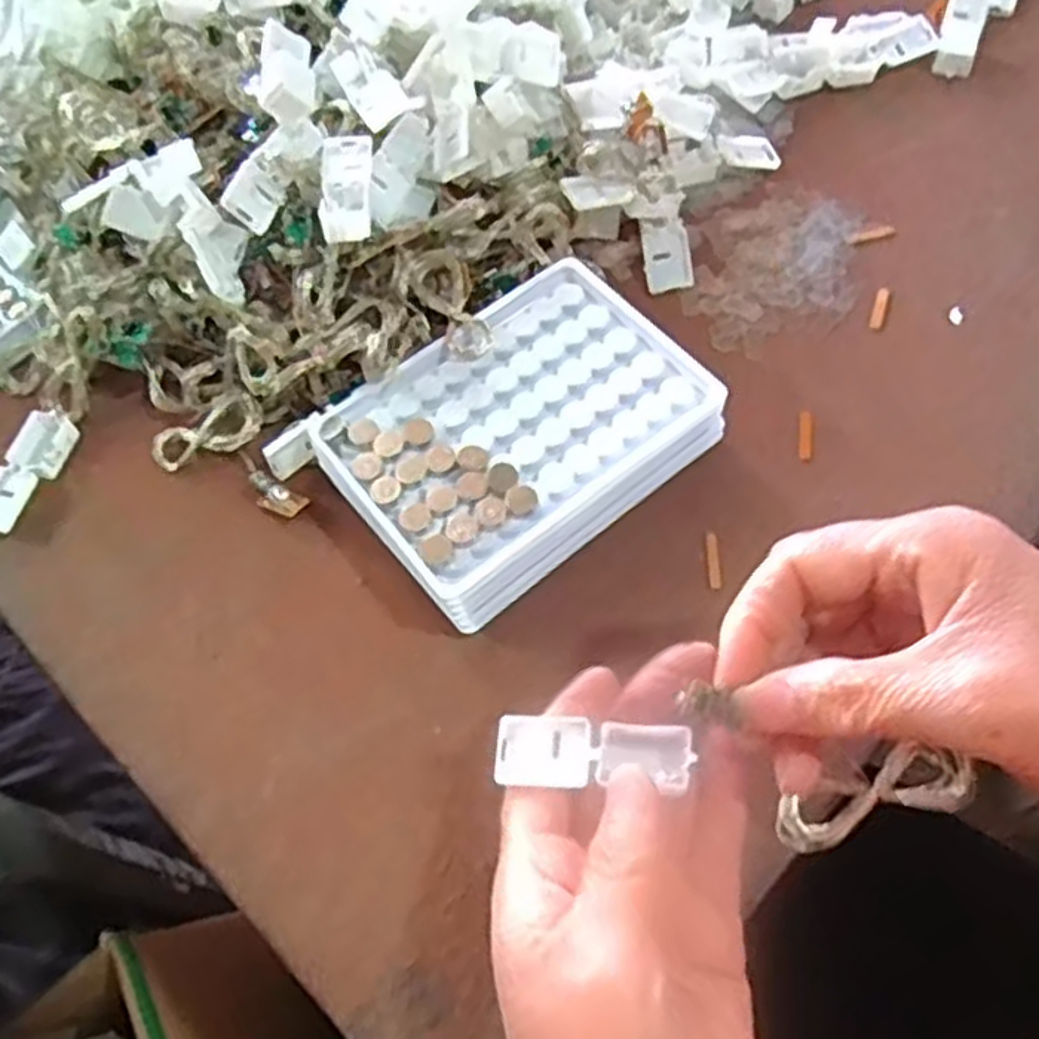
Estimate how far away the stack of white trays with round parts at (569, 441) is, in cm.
35.8
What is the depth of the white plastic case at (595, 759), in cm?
27.0
